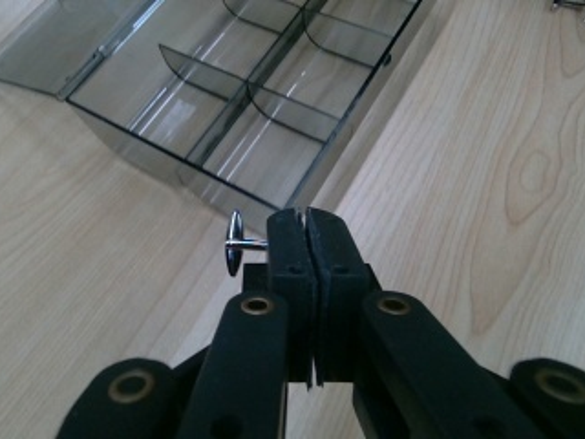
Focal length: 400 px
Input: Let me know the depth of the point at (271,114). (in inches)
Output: 9 inches
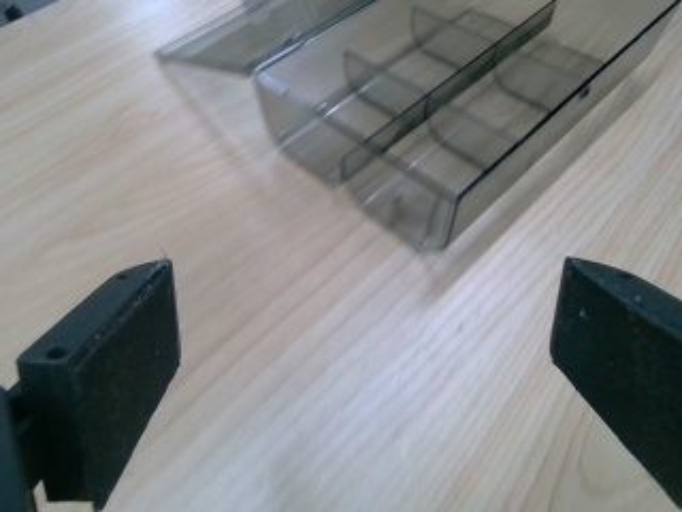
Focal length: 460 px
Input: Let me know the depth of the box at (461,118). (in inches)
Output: 10 inches
